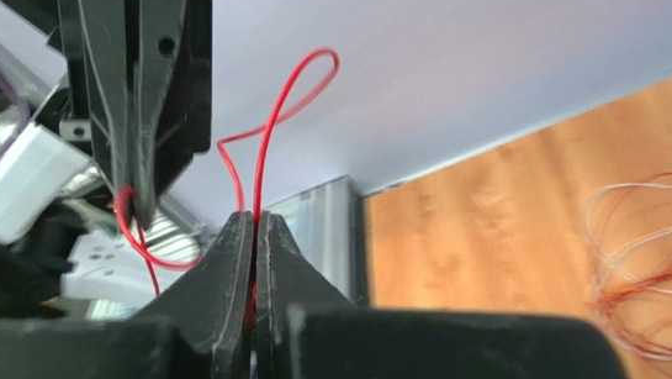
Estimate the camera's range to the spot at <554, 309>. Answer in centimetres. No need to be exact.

It's roughly 57 centimetres from the lens.

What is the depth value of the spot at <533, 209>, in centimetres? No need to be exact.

I'd say 66 centimetres.

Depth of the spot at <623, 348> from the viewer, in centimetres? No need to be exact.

About 52 centimetres from the camera.

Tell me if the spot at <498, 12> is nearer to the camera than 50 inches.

yes

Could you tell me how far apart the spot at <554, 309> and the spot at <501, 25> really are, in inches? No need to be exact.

~14 inches

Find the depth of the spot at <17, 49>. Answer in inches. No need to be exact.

27 inches from the camera.

